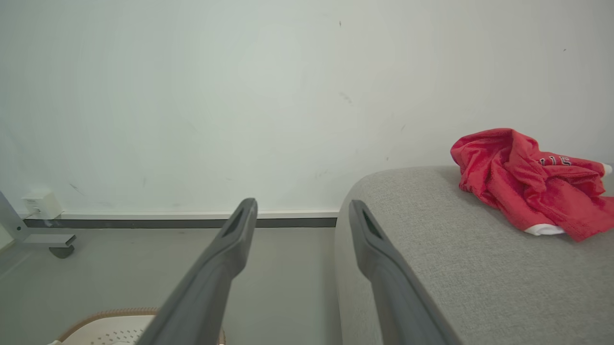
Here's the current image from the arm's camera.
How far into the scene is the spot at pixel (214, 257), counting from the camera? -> around 7.8 centimetres
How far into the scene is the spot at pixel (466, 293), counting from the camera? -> around 21.4 centimetres
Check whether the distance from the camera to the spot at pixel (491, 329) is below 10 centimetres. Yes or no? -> no
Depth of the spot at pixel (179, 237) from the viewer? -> around 79.8 centimetres
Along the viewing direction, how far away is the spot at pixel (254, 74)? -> around 57.7 centimetres
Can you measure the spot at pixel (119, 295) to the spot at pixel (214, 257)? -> around 75.9 centimetres
